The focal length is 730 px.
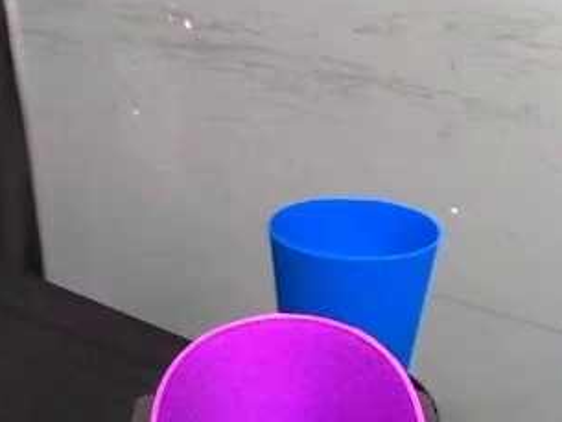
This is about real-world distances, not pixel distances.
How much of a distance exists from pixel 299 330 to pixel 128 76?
30.05 inches

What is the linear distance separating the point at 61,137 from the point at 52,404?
600 mm

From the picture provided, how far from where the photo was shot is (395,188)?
0.712m

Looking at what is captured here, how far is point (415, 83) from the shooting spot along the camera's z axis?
2.188 feet

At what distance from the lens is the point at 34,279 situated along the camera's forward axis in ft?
1.991

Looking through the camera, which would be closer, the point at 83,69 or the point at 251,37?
the point at 251,37

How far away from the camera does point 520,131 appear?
62.7 cm

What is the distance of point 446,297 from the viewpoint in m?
0.716

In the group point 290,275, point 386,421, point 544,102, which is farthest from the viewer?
point 544,102

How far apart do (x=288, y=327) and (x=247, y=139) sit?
25.39 inches

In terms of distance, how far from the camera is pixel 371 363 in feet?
0.520

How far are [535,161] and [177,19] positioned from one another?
41.3 cm

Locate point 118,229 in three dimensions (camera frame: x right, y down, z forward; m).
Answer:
(-0.219, 0.025, 0.968)

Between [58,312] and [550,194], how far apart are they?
41.8 centimetres

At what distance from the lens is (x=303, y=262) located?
0.253 meters

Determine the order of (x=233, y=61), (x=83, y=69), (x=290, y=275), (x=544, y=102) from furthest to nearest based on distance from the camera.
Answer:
(x=83, y=69)
(x=233, y=61)
(x=544, y=102)
(x=290, y=275)

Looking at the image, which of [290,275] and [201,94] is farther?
[201,94]

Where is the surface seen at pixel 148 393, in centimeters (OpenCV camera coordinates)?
(-8.6, 11.8, 46.8)

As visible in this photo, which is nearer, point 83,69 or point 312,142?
point 312,142

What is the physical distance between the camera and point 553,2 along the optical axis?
0.582m

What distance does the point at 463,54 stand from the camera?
24.99 inches

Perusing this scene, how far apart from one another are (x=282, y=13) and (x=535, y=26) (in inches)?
9.66

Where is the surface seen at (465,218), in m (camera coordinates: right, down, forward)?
(0.168, 0.006, 0.680)
